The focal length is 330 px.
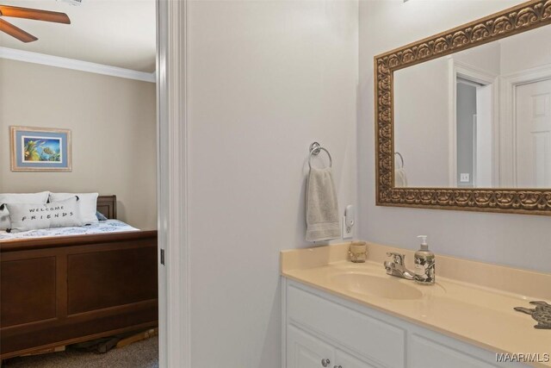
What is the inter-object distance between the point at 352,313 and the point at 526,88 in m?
1.04

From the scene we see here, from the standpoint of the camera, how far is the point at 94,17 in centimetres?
314

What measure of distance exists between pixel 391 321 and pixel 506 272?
1.77ft

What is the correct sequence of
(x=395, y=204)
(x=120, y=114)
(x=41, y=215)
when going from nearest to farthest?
(x=395, y=204) < (x=41, y=215) < (x=120, y=114)

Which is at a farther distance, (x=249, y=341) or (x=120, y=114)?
(x=120, y=114)

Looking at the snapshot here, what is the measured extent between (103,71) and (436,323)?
4964 millimetres

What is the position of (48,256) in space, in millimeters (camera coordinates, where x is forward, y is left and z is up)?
(2289, 1562, -498)

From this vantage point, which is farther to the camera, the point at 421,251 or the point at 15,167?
the point at 15,167

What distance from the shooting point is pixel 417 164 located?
158cm

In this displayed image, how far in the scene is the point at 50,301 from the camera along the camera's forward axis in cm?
229

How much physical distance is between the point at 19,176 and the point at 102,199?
3.11ft

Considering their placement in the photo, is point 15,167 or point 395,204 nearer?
point 395,204

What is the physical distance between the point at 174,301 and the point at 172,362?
0.24m

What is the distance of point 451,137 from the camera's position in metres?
1.45

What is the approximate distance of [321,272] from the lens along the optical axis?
5.05 ft

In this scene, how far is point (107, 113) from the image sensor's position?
4617 mm

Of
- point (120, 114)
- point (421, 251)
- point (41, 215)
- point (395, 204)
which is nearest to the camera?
point (421, 251)

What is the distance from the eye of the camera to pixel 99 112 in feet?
15.0

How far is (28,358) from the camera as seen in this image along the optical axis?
7.99 feet

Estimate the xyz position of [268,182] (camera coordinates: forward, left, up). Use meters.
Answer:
(1.53, 0.03, 0.01)

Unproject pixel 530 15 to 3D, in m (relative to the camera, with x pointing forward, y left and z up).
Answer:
(1.20, -0.92, 0.61)

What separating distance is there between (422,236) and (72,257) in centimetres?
230

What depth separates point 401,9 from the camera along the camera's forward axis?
5.39 feet
